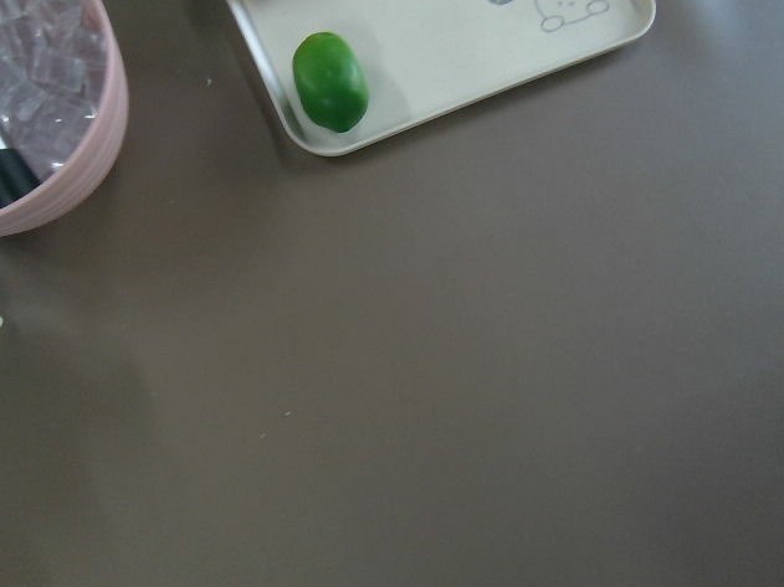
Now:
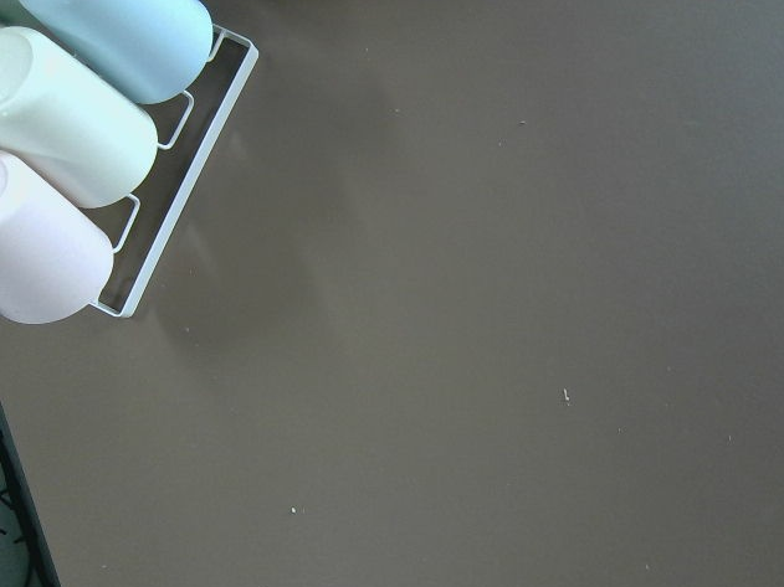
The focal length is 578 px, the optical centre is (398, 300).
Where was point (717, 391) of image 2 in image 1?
out of view
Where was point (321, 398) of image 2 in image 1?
out of view
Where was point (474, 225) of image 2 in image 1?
[228, 529]
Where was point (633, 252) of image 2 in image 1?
[391, 563]
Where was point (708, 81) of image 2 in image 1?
[468, 383]
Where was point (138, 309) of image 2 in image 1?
out of view
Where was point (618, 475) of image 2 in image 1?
out of view
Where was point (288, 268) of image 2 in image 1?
[15, 575]
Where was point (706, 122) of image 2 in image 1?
[465, 425]
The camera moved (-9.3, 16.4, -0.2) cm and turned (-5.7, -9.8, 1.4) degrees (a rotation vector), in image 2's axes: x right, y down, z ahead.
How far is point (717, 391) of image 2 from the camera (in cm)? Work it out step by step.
Same point in image 1: out of view, so can't triangulate
Depth by eye ~ 37.5 cm
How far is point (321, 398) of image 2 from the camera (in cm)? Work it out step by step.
Same point in image 1: out of view, so can't triangulate
Depth by eye ~ 40.9 cm
